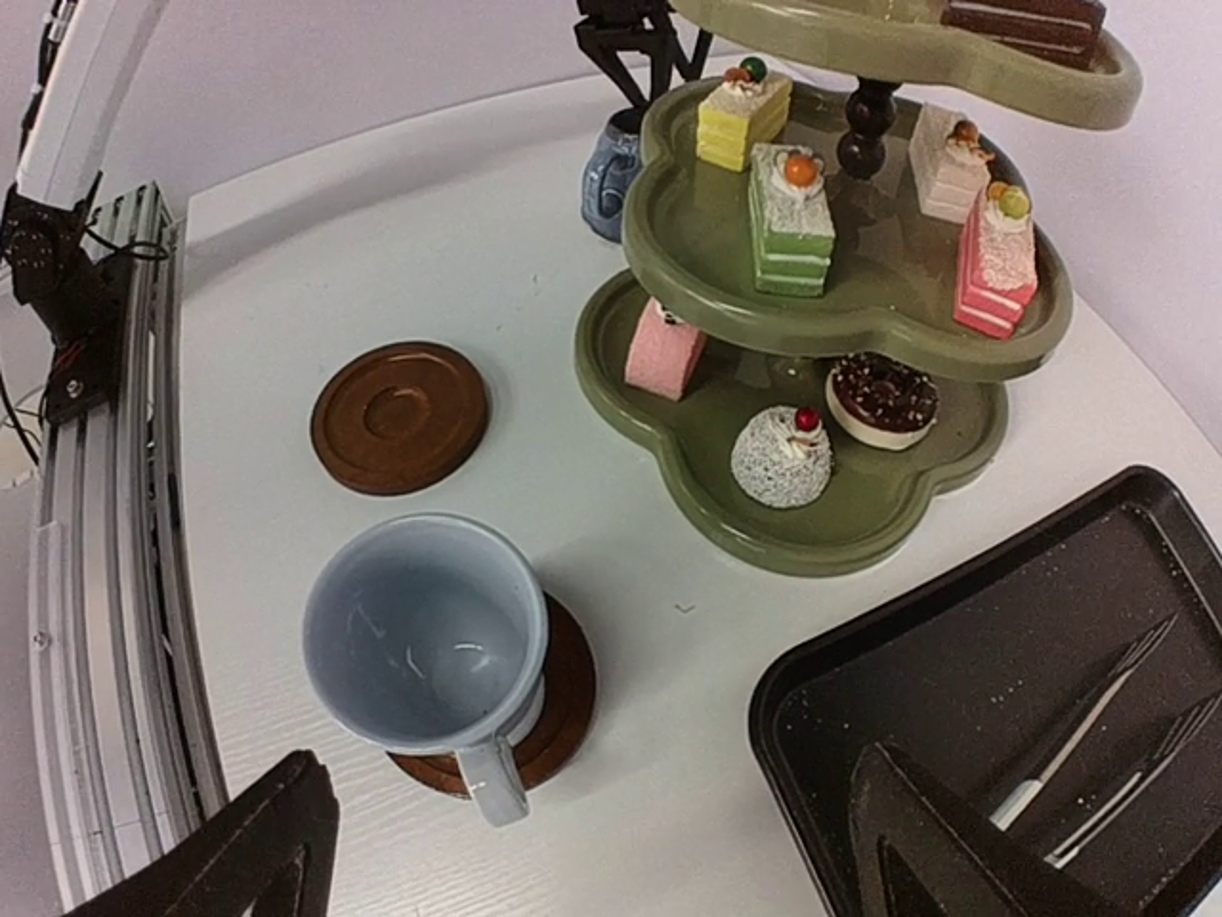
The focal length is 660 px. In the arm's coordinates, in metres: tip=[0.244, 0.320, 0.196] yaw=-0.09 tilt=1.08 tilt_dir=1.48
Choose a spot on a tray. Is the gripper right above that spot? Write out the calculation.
Tray: pixel (955, 717)
Going straight down, the gripper lands at: (597, 842)
Gap right in the image ≈ 0.180 m
Gap up in the image ≈ 0.042 m
Image right, in the arm's axes = (cos(yaw), sin(yaw)) = (cos(-0.09), sin(-0.09)) = (0.996, -0.090)
Image up, in the arm's axes = (-sin(yaw), cos(yaw)) = (0.090, 0.996)
Move = gap right × image right + gap up × image up = 0.180 × (0.996, -0.090) + 0.042 × (0.090, 0.996) = (0.183, 0.026) m
New position = tip + move = (0.244, 0.320) + (0.183, 0.026) = (0.427, 0.346) m
Distance to move = √(0.183² + 0.026²) = 0.185 m
Lined up (within 0.02 m)? 0.185 ≥ 0.02, so no
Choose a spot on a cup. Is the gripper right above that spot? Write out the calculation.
Cup: pixel (424, 640)
Going straight down, the gripper lands at: (597, 842)
Gap right in the image ≈ -0.069 m
Gap up in the image ≈ 0.079 m
Image right, in the arm's axes = (cos(yaw), sin(yaw)) = (cos(-0.09), sin(-0.09)) = (0.996, -0.090)
Image up, in the arm's axes = (-sin(yaw), cos(yaw)) = (0.090, 0.996)
Move = gap right × image right + gap up × image up = -0.069 × (0.996, -0.090) + 0.079 × (0.090, 0.996) = (-0.062, 0.085) m
New position = tip + move = (0.244, 0.320) + (-0.062, 0.085) = (0.182, 0.405) m
Distance to move = √((-0.062)² + 0.085²) = 0.105 m
Lined up (within 0.02 m)? 0.105 ≥ 0.02, so no
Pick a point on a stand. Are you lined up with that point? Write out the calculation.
Stand: pixel (860, 554)
Going straight down, the gripper lands at: (597, 842)
Gap right in the image ≈ 0.138 m
Gap up in the image ≈ 0.131 m
Image right, in the arm's axes = (cos(yaw), sin(yaw)) = (cos(-0.09), sin(-0.09)) = (0.996, -0.090)
Image up, in the arm's axes = (-sin(yaw), cos(yaw)) = (0.090, 0.996)
Move = gap right × image right + gap up × image up = 0.138 × (0.996, -0.090) + 0.131 × (0.090, 0.996) = (0.149, 0.118) m
New position = tip + move = (0.244, 0.320) + (0.149, 0.118) = (0.393, 0.438) m
Distance to move = √(0.149² + 0.118²) = 0.190 m
Lined up (within 0.02 m)? 0.190 ≥ 0.02, so no
